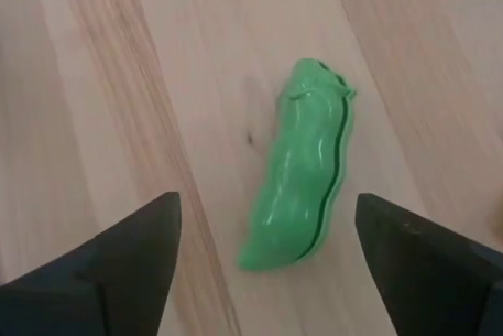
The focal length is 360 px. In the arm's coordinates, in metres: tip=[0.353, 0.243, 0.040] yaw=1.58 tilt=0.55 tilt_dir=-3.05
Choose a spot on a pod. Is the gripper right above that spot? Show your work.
Pod: pixel (299, 176)
Where the gripper would land: (275, 208)
Gap right in the image: about 0.009 m
Gap up in the image: about 0.012 m
Image right, in the arm's axes = (cos(yaw), sin(yaw)) = (cos(1.58), sin(1.58)) = (-0.009, 1.000)
Image up, in the arm's axes = (-sin(yaw), cos(yaw)) = (-1.000, -0.009)
Move = gap right * image right + gap up * image up = 0.009 * (-0.009, 1.000) + 0.012 * (-1.000, -0.009) = (-0.012, 0.009) m
Goal = tip + move = (0.353, 0.243) + (-0.012, 0.009) = (0.341, 0.252) m
Length of the move = sqrt((-0.012)^2 + 0.009^2) = 0.015 m
Lined up (within 0.02 m)? 0.015 < 0.02, so yes
